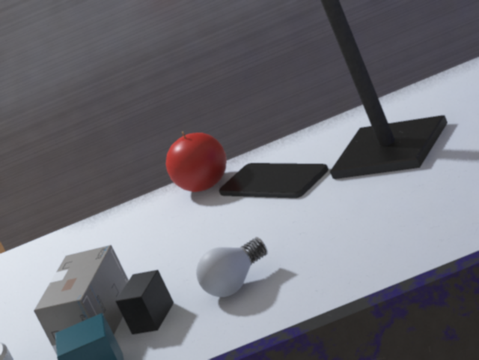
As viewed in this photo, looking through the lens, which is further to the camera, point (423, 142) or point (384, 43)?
point (384, 43)

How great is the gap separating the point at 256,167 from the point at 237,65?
396 millimetres

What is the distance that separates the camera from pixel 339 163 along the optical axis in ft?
7.23

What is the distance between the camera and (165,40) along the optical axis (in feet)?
8.68

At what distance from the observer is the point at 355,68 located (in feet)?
7.06

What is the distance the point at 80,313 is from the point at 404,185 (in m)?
0.42

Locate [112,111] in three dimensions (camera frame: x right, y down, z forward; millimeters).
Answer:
(-196, -106, 2684)

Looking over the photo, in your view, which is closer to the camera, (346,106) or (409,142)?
(409,142)

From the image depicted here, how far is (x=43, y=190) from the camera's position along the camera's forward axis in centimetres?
272.6

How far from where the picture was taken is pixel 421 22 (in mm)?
2672

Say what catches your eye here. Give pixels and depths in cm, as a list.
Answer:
- bulb [228, 267]: 201.2 cm
- phone [274, 180]: 225.5 cm

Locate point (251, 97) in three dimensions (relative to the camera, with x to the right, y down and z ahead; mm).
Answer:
(18, -128, 2695)

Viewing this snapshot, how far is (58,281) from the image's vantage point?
6.835 ft

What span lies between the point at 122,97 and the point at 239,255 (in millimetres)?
705

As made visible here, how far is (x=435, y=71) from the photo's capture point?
2.71 m

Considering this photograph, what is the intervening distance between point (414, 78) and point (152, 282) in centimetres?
81.0

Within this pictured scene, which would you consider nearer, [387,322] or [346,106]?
[387,322]

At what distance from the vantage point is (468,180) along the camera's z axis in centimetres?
206.2
